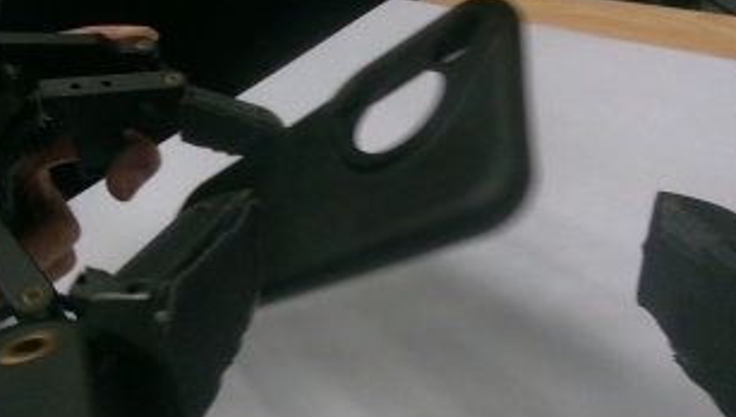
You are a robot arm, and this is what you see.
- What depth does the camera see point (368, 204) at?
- Approx. 0.137 metres.
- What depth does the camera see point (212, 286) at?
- Approx. 0.079 metres.
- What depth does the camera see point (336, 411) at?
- Approx. 0.264 metres.
